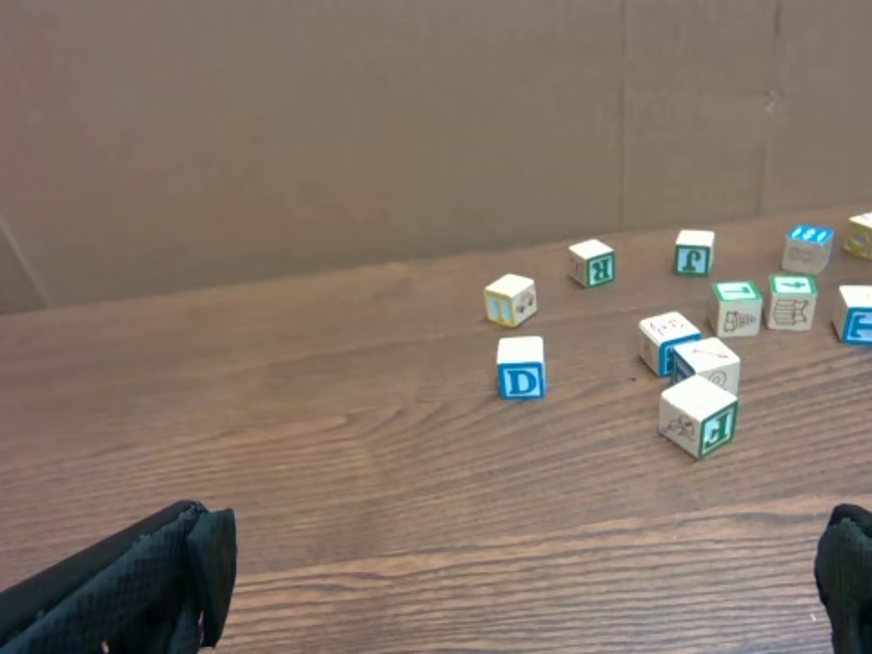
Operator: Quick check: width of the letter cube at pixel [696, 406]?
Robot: around 4.7 cm
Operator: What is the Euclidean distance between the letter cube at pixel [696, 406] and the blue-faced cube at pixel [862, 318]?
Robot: around 16.6 cm
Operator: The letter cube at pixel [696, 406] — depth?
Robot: around 32.8 cm
